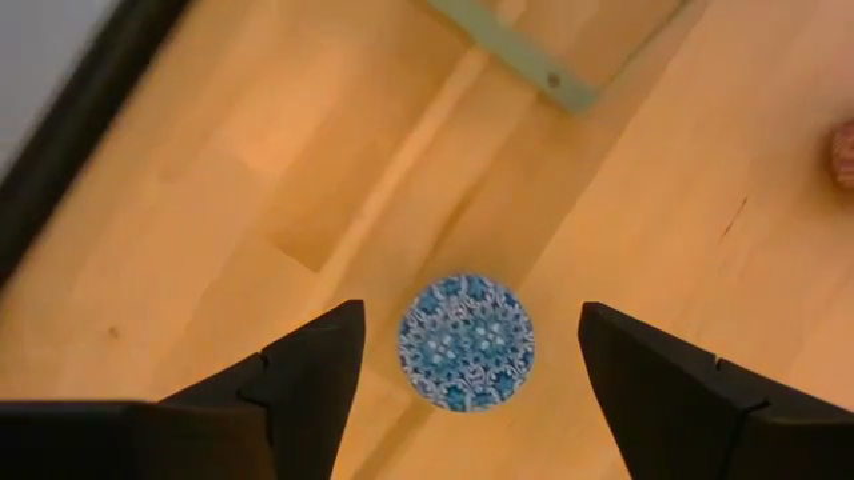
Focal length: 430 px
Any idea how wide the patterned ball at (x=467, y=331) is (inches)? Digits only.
2.4
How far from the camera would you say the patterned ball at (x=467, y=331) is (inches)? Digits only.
7.7
